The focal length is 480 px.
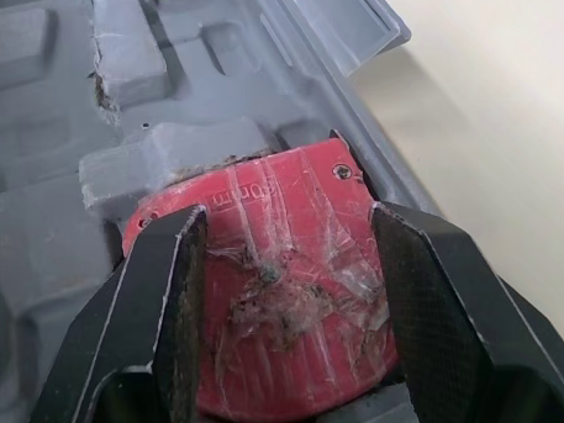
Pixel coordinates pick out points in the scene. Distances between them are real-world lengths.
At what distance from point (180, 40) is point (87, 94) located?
3.6cm

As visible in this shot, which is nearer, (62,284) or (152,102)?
(62,284)

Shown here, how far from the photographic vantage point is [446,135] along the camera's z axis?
153 mm

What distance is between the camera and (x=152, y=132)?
0.405 feet

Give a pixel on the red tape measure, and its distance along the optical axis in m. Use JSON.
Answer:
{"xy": [267, 297], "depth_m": 0.099}

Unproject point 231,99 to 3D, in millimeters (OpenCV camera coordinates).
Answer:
(-16, -34, 143)

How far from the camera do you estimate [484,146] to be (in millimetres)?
152

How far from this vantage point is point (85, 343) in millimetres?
64

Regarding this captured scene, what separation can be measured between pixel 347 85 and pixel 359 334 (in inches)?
2.69

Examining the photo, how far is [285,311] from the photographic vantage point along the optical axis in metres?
0.097

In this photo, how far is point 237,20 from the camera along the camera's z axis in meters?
0.161

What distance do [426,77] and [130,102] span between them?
0.099 metres

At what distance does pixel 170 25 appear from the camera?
6.17 inches

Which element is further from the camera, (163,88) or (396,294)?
(163,88)

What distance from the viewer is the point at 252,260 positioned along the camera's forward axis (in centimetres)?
10.2

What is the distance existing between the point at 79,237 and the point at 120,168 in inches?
0.80

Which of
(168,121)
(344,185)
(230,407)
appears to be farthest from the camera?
(168,121)

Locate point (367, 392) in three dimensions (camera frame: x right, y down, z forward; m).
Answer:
(0.016, 0.034, 0.095)
